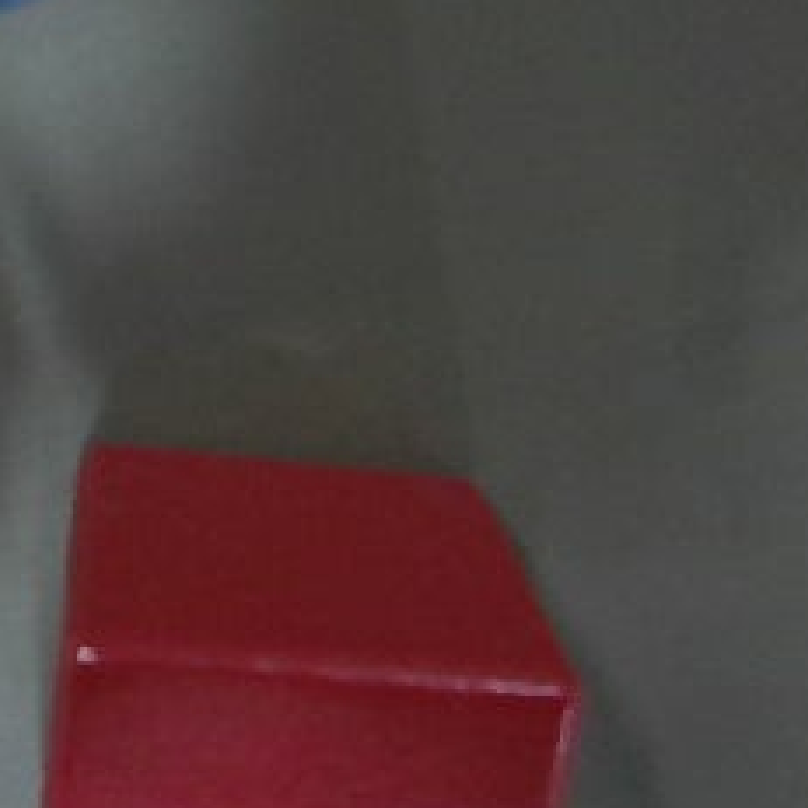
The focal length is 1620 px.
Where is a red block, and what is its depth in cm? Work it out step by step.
Position in the image: (316, 690)
Endpoints: (54, 744), (558, 798)
Size in pixels = √((558 − 54)² + (798 − 744)²) = 507 px
Actual size ≈ 4.8 cm
Distance = focal length × actual size / size in pixels = 1620 × 4.8 / 507 = 15.3 cm
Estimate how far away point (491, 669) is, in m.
0.154
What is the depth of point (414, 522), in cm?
18.4
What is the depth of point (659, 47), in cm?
18.7
